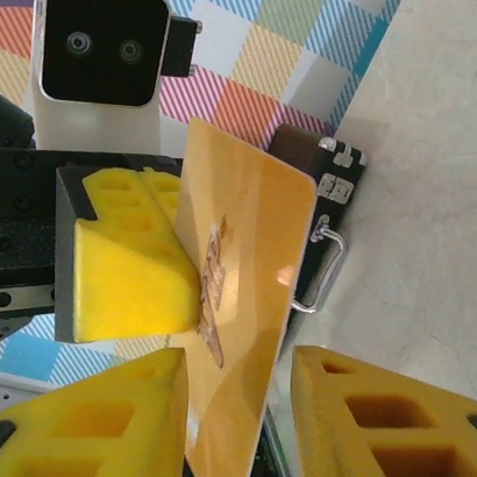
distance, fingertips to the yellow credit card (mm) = 32
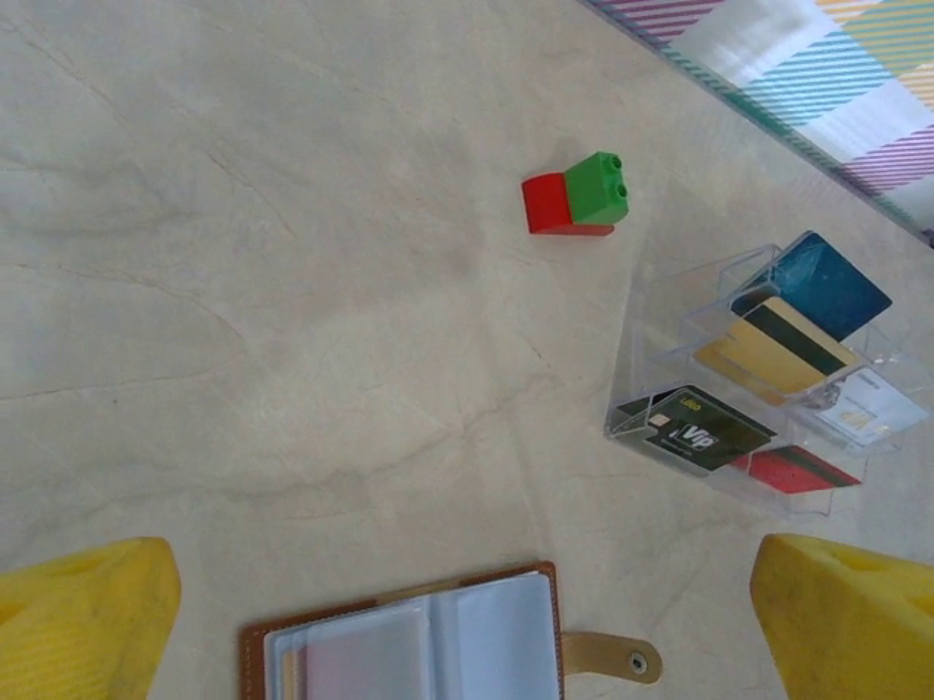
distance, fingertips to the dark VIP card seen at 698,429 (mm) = 285
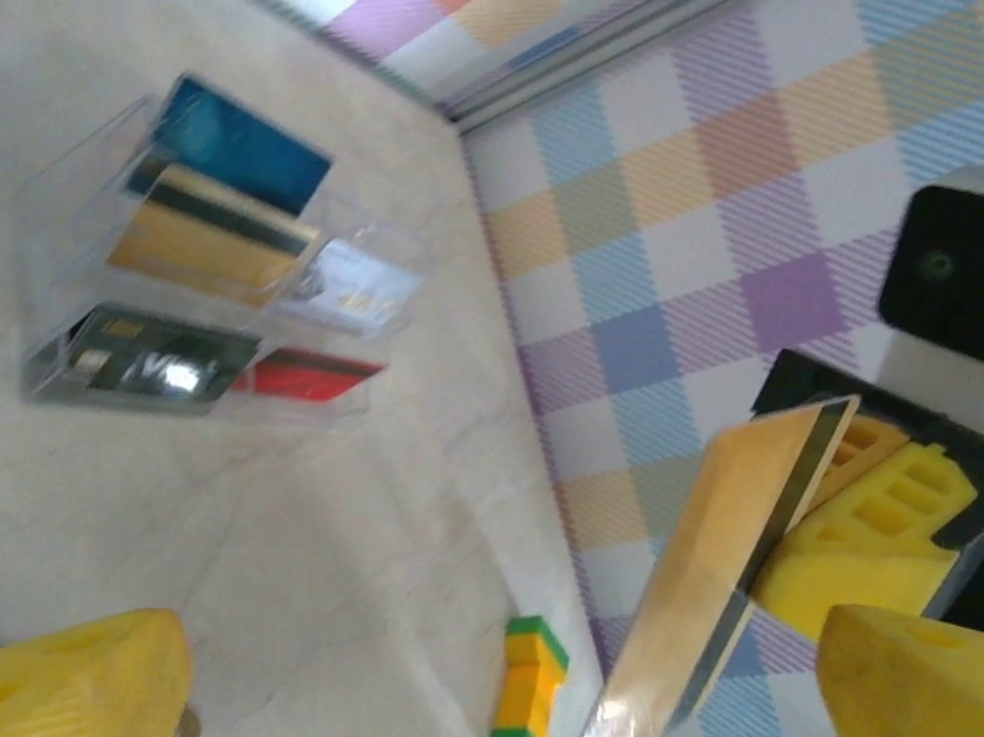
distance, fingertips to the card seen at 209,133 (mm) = 264
